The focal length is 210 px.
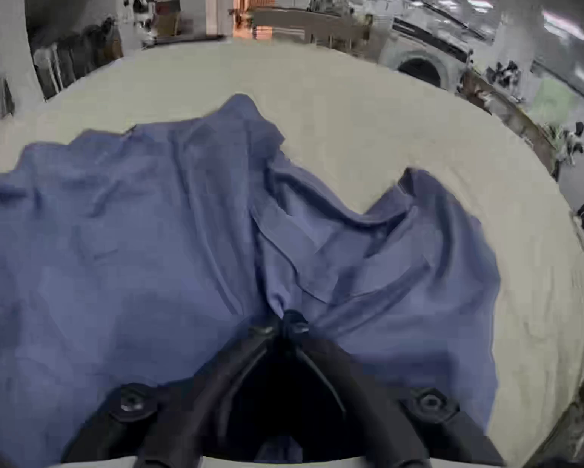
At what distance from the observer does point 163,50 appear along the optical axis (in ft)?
1.361

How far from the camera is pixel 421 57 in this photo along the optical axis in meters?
0.859

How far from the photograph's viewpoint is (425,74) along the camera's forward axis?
37.88 inches

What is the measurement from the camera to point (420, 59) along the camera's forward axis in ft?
2.890

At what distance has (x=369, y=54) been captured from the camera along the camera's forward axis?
1.062 meters

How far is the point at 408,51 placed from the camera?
855 millimetres

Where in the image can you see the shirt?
[135,241]

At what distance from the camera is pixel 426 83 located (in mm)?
624
